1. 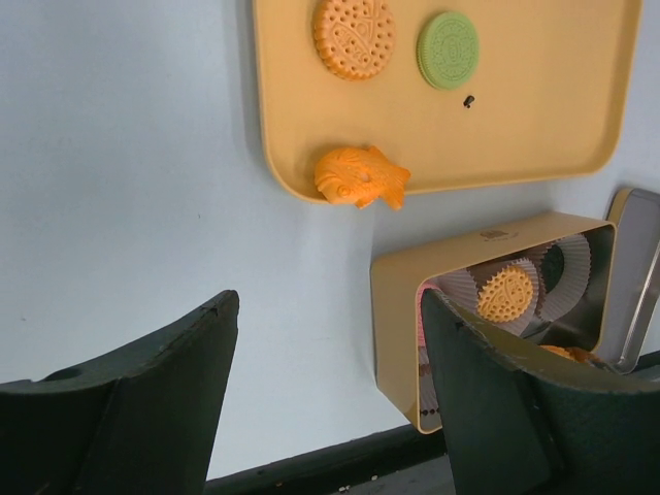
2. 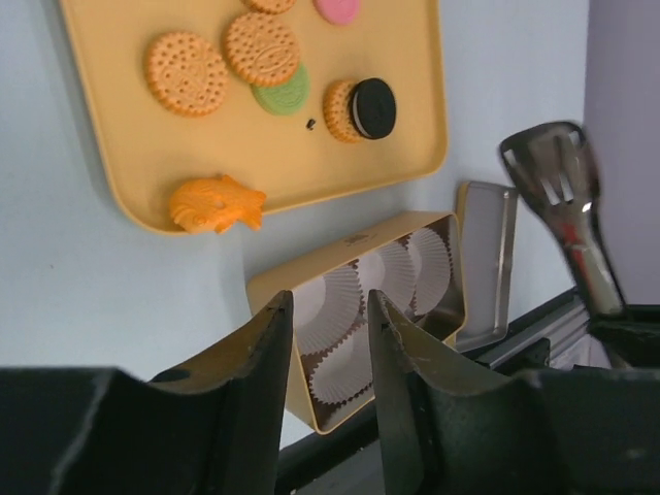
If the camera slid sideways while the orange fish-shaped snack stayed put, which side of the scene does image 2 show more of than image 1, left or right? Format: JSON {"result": "right"}
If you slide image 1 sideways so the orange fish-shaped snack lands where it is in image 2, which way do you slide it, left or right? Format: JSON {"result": "left"}
